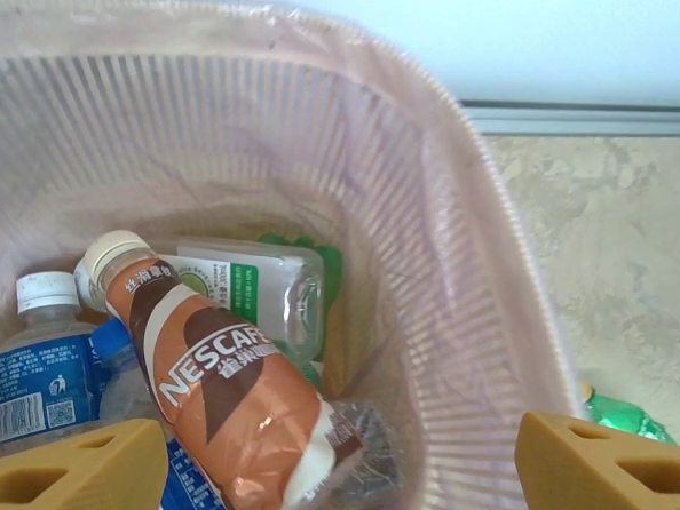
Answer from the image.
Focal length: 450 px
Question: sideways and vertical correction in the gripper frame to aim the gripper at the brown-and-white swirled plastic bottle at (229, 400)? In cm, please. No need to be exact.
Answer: 4 centimeters left, 5 centimeters down

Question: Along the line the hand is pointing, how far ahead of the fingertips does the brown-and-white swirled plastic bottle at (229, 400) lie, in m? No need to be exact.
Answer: 0.06 meters

